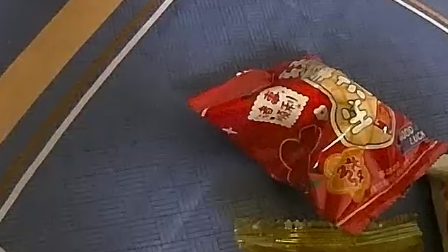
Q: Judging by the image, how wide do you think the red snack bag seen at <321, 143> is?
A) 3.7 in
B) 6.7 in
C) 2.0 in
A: C) 2.0 in
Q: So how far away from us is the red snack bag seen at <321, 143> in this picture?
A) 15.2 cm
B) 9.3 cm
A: A) 15.2 cm
